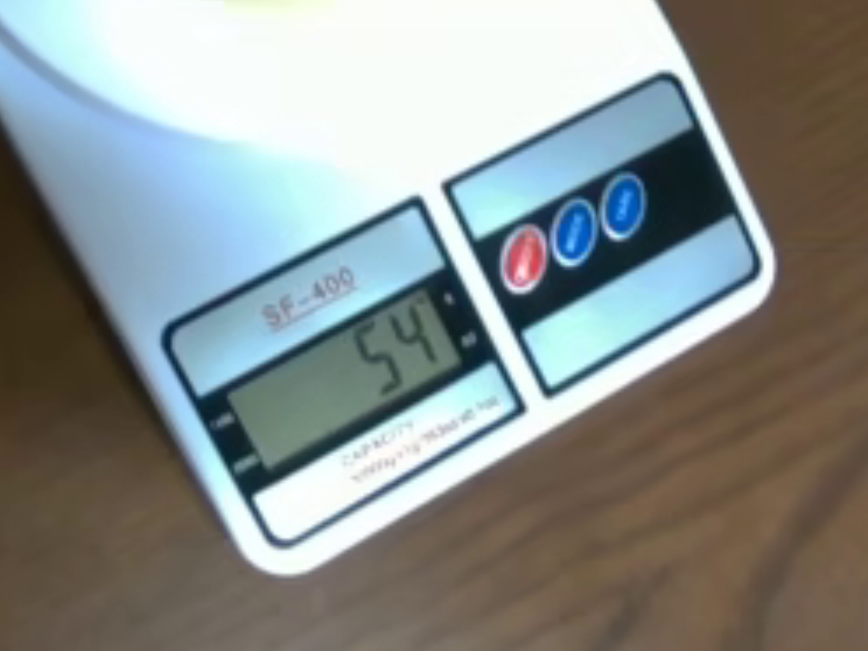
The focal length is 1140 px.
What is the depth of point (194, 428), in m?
0.244
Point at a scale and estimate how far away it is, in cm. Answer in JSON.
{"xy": [393, 194], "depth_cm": 25.4}
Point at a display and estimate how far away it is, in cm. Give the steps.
Position in the image: (386, 355)
Edges: (245, 433), (441, 324)
Span in the image = sqrt((441 - 245)^2 + (433 - 324)^2) = 224 px
True span: about 5.1 cm
Depth = focal length * true span / span in the image = 1140 * 5.1 / 224 = 26.0 cm
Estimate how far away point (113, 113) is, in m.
0.236
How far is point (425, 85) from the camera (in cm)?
25.4
